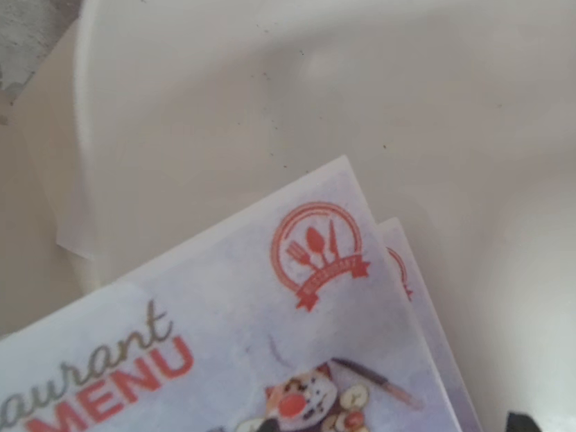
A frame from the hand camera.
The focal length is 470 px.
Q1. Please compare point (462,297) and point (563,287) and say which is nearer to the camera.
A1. The nearer one is point (563,287).

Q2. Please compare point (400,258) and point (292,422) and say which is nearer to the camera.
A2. The nearer one is point (292,422).

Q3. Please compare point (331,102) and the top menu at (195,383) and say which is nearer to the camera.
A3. The nearer one is the top menu at (195,383).

